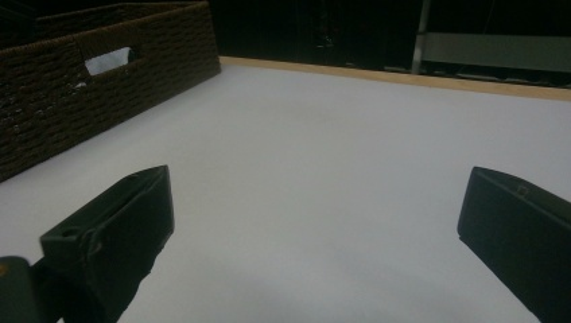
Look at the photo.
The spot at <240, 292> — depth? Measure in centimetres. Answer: About 18.9 cm.
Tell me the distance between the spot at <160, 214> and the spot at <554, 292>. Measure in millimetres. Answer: Roughly 97 mm.
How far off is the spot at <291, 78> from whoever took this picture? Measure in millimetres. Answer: Somewhere near 492 mm.
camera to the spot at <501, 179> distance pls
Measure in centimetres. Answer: The spot at <501, 179> sits about 7.8 cm away.
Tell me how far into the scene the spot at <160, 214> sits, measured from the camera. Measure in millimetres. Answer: Around 79 mm.
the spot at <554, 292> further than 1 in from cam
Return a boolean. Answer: True
